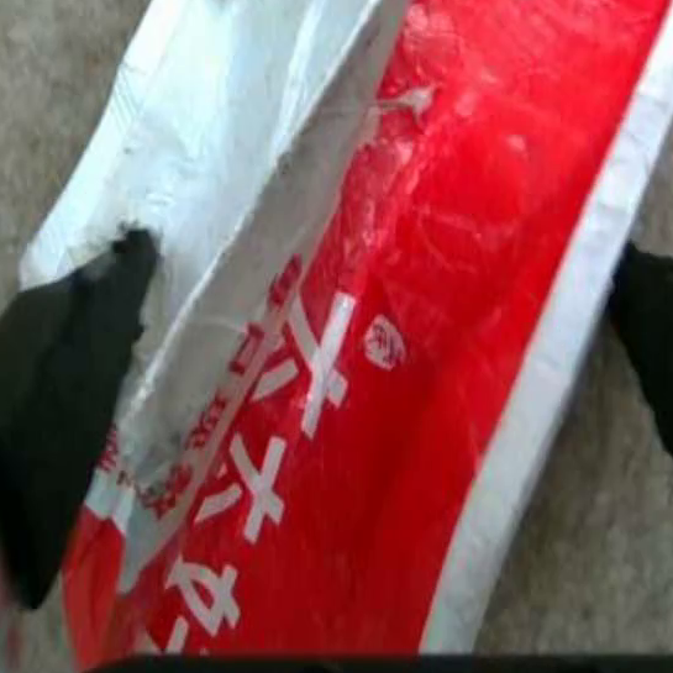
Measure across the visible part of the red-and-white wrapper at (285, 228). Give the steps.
True size ≈ 9.3 cm
Endpoints: (84, 154), (588, 341)
Size in pixels = √((588 − 84)² + (341 − 154)²) = 538 px
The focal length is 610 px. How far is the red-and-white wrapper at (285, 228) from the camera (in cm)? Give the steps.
Depth = focal length × true size / size in pixels = 610 × 9.3 / 538 = 10.5 cm
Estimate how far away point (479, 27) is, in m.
0.105
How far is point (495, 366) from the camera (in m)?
0.098
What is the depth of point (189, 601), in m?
0.099
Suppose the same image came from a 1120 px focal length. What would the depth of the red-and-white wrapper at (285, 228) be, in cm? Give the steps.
Depth = focal length × true size / size in pixels = 1120 × 9.3 / 538 = 19.4 cm
